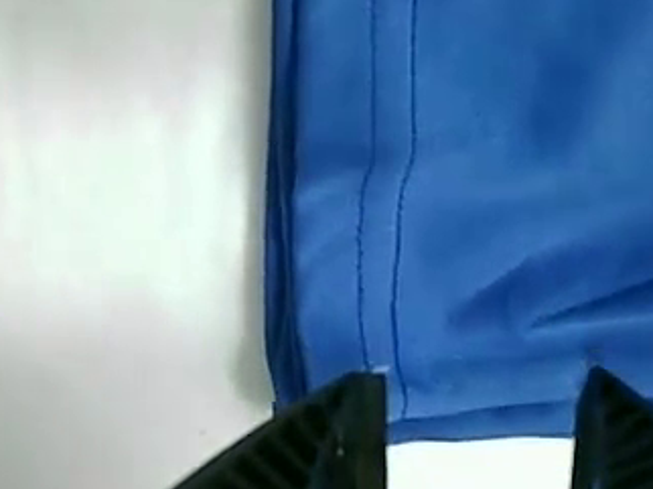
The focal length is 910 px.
the blue shirt @ (629, 90) range from camera:
6.4 inches
the spot at pixel (550, 416) depth beyond the spot at pixel (120, 13):
1.0 inches
the spot at pixel (199, 439) depth estimate:
8.2 inches
